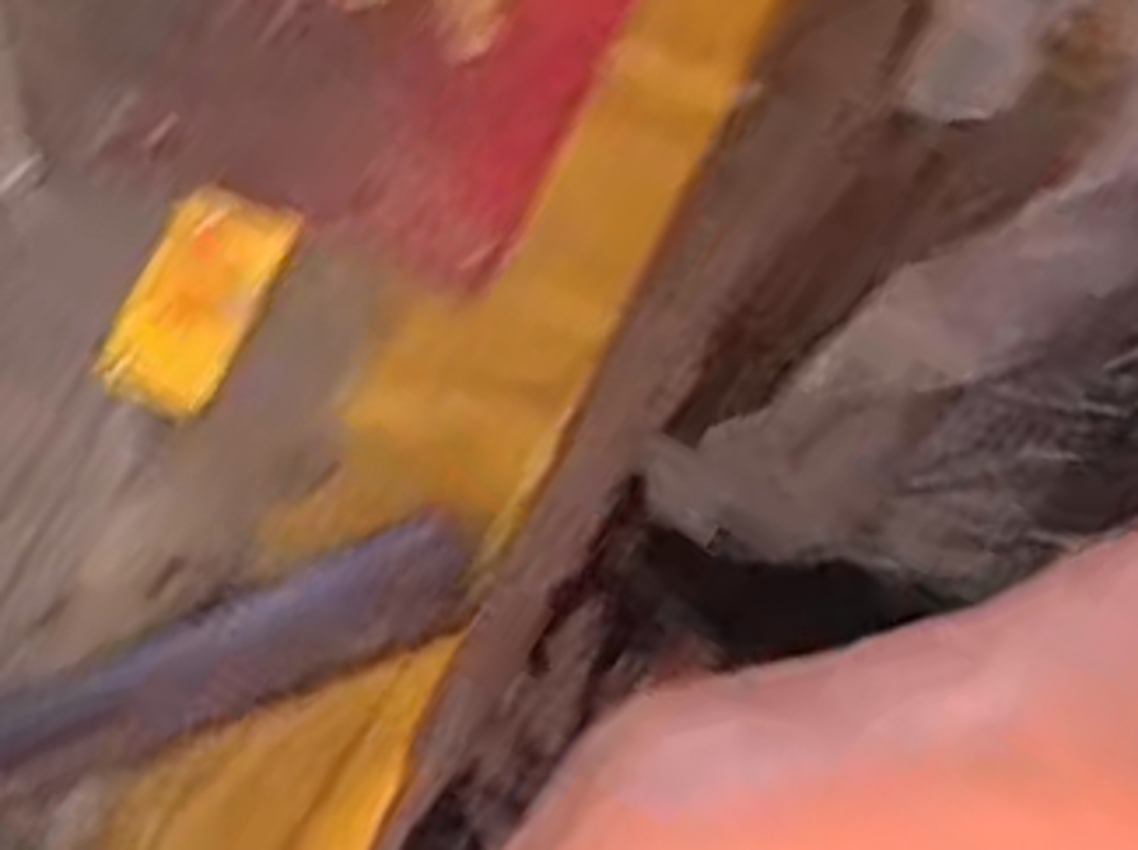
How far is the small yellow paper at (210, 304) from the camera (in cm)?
39.8
